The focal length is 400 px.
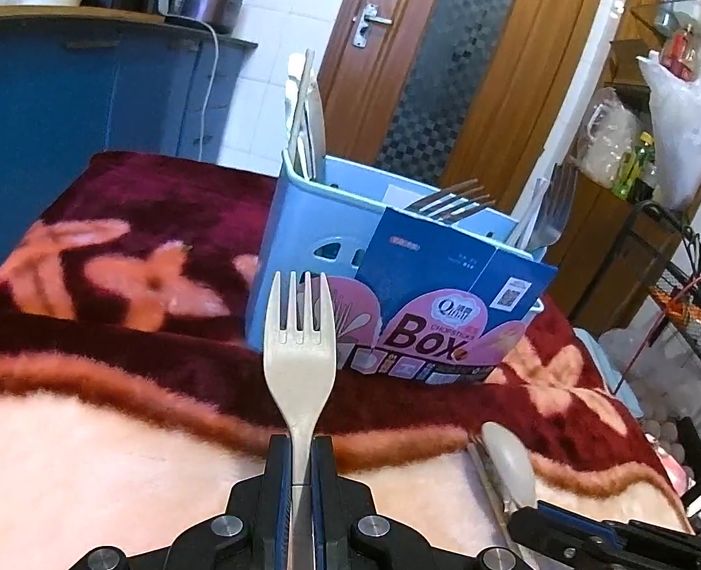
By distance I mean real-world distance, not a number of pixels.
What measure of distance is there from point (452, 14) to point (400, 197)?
1339mm

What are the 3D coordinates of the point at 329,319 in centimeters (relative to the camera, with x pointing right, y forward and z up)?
(-0.8, 14.6, -1.3)

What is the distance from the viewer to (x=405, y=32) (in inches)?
47.62

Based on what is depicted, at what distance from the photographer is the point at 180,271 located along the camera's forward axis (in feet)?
0.858

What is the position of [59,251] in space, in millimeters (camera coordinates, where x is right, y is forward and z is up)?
(-202, 229, 31)

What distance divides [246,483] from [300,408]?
3.6 cm

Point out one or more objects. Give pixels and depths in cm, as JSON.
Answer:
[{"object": "blue utensil box", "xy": [313, 249], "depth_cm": 19.5}, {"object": "beige fork", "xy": [300, 346], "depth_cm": 13.6}]

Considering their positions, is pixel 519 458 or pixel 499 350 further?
pixel 499 350

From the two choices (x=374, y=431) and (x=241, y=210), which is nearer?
(x=374, y=431)

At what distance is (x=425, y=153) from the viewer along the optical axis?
143.0cm

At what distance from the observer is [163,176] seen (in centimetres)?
39.2

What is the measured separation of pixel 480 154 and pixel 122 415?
58.90 inches

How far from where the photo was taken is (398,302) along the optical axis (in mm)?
211

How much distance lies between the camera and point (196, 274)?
10.44 inches

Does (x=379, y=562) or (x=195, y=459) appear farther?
(x=195, y=459)

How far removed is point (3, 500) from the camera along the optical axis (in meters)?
0.096

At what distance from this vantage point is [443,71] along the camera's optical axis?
1274 millimetres

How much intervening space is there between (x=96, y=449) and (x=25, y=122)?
2.053 feet
